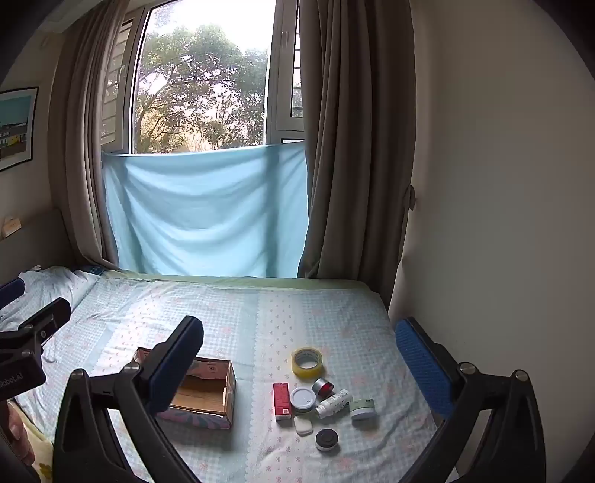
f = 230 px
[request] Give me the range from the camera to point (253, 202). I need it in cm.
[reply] Roughly 113.4 cm.
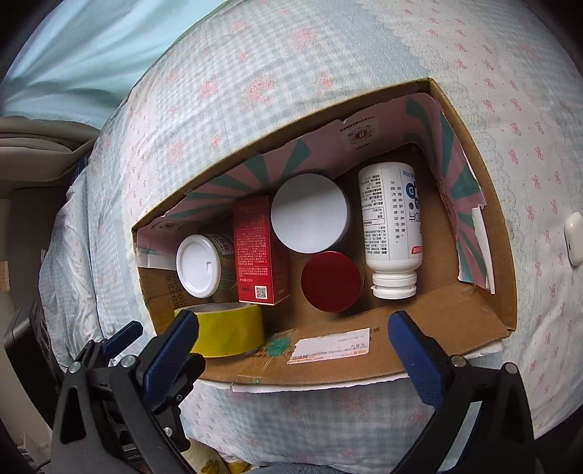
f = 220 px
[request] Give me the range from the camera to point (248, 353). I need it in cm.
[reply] Roughly 19.7 cm.
